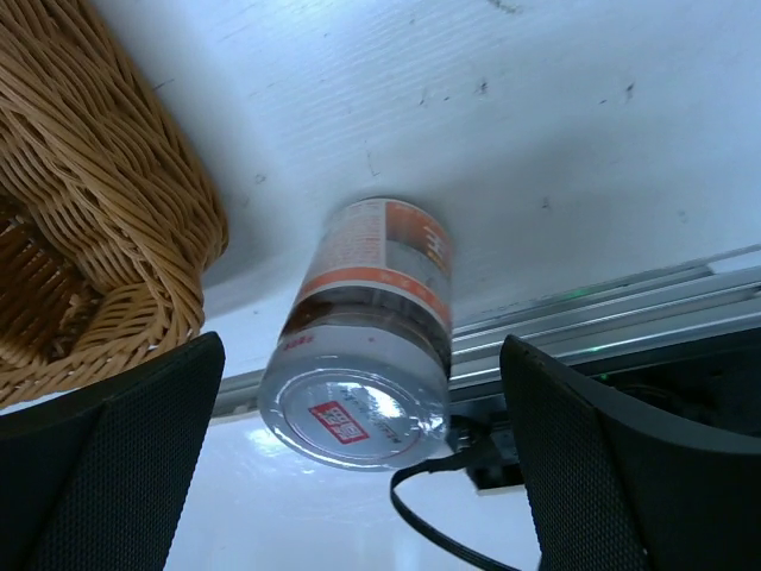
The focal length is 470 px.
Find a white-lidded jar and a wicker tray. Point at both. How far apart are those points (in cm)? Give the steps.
White-lidded jar: at (354, 391), depth ≈ 13.7 cm
Wicker tray: at (112, 217), depth ≈ 14.9 cm
Gap across the image ≈ 9.5 cm
Depth gap = 14.9 - 13.7 = 1.2 cm
Total distance = √(gap across the image² + depth gap²) = √(9.5² + 1.2²) = 9.6 cm
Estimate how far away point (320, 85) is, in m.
0.175
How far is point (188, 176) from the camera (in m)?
0.188
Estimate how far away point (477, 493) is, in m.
0.340
